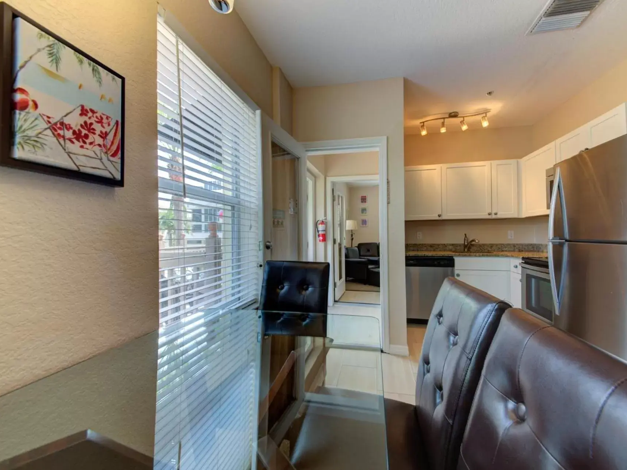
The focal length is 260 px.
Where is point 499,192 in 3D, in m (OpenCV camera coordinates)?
(2.51, -0.57, 3.29)

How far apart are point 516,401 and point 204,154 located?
1.64 metres

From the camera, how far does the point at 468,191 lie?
339 cm

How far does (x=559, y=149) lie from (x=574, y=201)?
1280 millimetres

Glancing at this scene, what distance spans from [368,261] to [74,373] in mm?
5487

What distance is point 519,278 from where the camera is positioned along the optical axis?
8.84 feet

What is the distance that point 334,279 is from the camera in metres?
4.30

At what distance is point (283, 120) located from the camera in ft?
8.38

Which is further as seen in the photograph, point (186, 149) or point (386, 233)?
point (386, 233)

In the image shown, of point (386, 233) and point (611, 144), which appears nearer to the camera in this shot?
point (611, 144)

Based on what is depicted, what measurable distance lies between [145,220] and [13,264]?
1.35 feet

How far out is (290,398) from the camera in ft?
4.16

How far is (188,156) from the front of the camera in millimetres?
1380

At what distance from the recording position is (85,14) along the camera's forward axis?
92cm

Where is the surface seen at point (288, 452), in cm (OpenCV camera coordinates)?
(-8, 79, 93)

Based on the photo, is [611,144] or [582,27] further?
[582,27]

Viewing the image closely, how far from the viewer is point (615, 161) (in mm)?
1392

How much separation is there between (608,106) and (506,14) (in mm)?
1622

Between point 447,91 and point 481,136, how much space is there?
1.36 meters

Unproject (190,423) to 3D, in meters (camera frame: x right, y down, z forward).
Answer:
(-0.43, 0.67, 0.93)

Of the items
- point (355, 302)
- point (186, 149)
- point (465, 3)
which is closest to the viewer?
point (186, 149)

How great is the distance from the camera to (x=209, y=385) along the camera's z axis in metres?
1.09

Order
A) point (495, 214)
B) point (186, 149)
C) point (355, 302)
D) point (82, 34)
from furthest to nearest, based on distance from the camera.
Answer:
point (355, 302)
point (495, 214)
point (186, 149)
point (82, 34)
